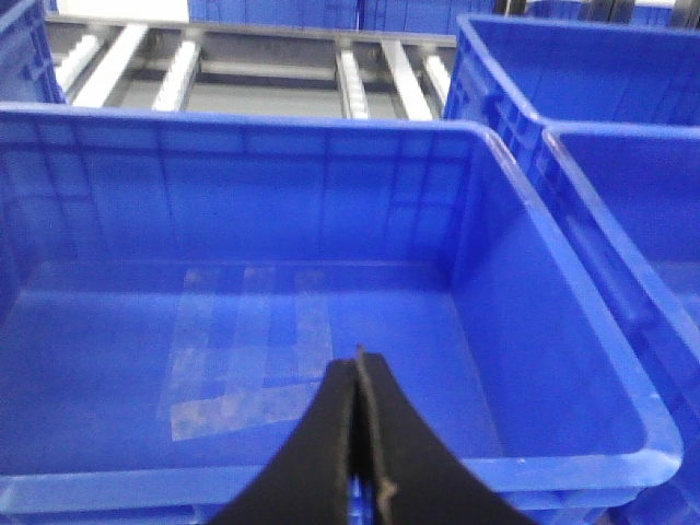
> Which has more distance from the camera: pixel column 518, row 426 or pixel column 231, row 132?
Pixel column 231, row 132
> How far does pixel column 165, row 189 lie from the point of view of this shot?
0.457 m
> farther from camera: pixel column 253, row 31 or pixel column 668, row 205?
Pixel column 253, row 31
